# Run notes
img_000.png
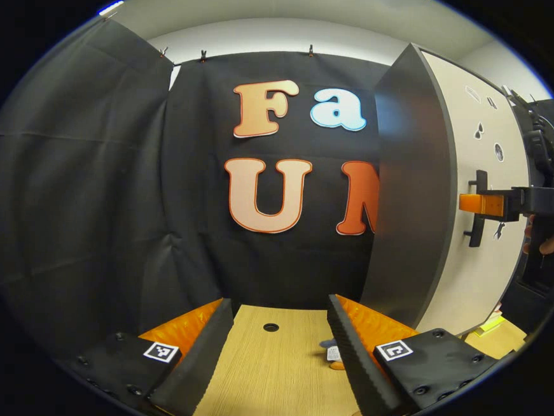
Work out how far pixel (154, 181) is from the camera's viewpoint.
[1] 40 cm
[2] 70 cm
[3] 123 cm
2
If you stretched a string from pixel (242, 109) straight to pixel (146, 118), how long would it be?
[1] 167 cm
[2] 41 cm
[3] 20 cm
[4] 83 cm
2
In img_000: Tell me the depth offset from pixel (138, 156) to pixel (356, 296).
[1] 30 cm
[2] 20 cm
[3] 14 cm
3
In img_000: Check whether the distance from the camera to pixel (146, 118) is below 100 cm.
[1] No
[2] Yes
2
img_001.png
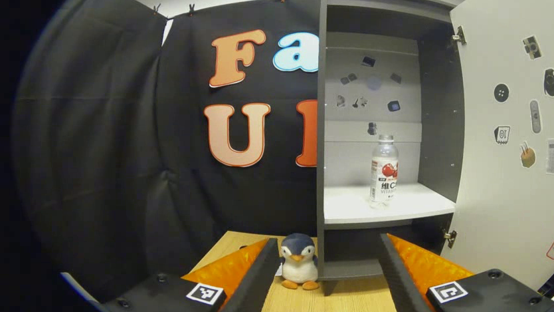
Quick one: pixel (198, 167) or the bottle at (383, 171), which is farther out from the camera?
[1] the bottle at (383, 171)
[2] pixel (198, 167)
2
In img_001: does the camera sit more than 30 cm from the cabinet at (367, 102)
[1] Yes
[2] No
1
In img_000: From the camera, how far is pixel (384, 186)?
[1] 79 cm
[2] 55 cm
2
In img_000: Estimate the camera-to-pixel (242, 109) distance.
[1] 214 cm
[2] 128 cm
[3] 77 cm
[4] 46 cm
3
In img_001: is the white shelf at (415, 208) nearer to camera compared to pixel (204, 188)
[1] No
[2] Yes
2
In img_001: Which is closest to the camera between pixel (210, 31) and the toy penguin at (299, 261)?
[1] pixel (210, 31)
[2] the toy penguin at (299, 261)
2
